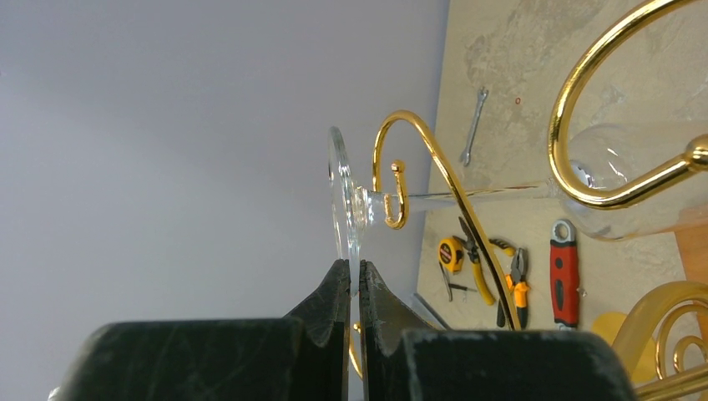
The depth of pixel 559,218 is 470 mm.
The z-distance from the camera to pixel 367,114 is 692 mm.
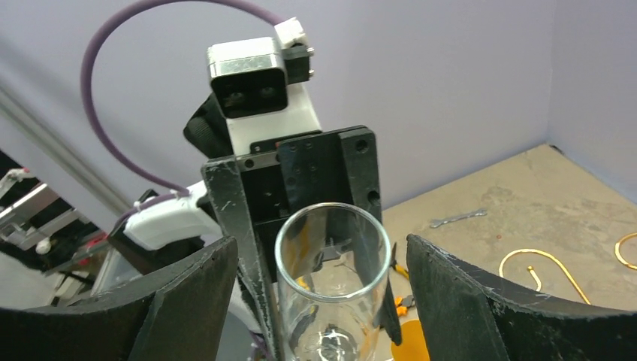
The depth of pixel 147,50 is 595 mm.
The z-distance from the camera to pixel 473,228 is 762 mm.
